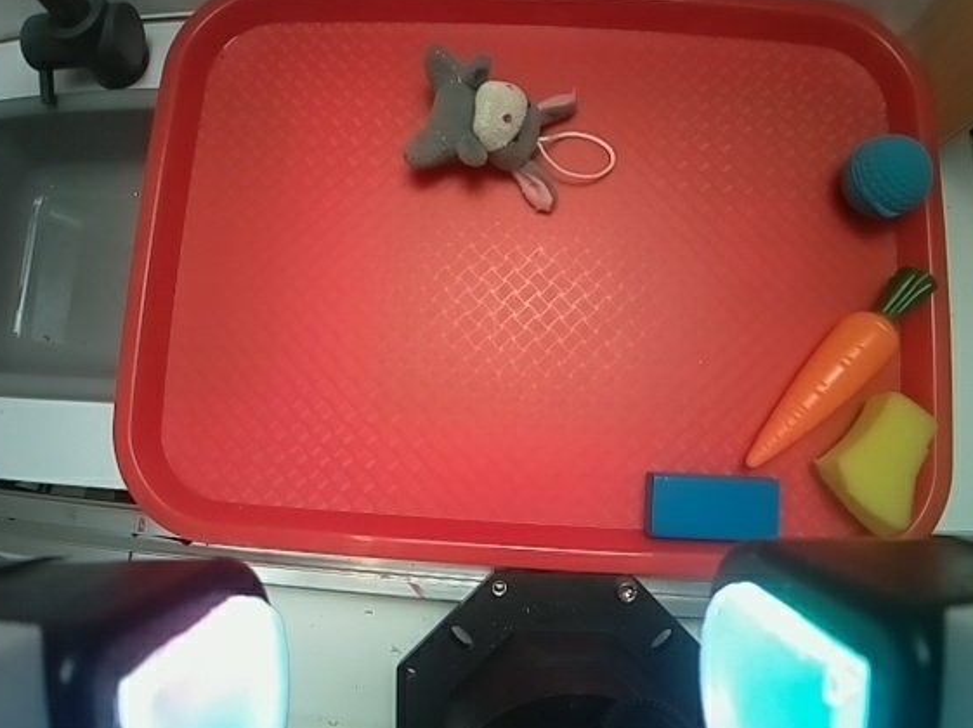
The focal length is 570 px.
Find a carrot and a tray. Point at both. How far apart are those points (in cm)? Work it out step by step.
Carrot: pixel (862, 340), depth ≈ 24.5 cm
Tray: pixel (385, 361), depth ≈ 28.2 cm
Difference across the image ≈ 21.5 cm
Depth difference = 28.2 − 24.5 = 3.7 cm
Distance = √(difference across the image² + depth difference²) = √(21.5² + 3.7²) = 21.8 cm
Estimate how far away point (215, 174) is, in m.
0.299
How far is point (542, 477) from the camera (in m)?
0.271
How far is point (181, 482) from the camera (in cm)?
28.5
